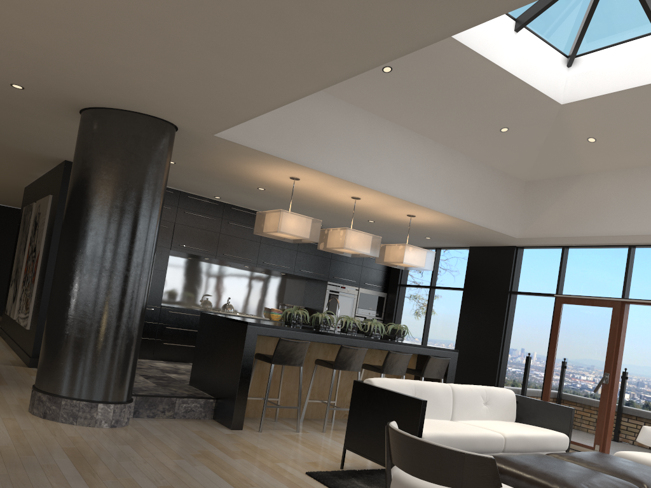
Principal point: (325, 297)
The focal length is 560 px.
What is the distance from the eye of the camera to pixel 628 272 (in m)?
7.15

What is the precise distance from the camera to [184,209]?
8267mm

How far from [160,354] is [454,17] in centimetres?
667

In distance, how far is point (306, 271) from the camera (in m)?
9.55

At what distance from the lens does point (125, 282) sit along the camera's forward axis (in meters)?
4.86

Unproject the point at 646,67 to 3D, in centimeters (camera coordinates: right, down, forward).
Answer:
(310, -223, 542)

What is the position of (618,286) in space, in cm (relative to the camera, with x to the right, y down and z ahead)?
(379, -15, 727)

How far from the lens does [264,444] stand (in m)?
5.11

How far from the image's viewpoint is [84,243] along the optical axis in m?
4.84

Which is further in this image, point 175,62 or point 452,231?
point 452,231

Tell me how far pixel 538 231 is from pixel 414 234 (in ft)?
6.32

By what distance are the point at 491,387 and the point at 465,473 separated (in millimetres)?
2834

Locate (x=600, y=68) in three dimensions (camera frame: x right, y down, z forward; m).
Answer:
(2.83, -2.36, 5.78)

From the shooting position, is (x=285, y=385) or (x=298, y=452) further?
(x=285, y=385)

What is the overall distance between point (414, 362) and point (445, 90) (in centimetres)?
354

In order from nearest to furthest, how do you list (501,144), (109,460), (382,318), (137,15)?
(137,15) < (109,460) < (501,144) < (382,318)

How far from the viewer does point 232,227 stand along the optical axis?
8.74 metres

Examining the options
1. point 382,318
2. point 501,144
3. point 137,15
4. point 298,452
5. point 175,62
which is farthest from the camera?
point 382,318

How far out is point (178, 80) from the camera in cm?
398

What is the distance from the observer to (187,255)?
28.6 feet

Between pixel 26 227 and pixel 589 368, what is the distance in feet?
28.7

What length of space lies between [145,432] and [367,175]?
354 centimetres

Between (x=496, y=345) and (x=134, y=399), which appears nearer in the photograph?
(x=134, y=399)
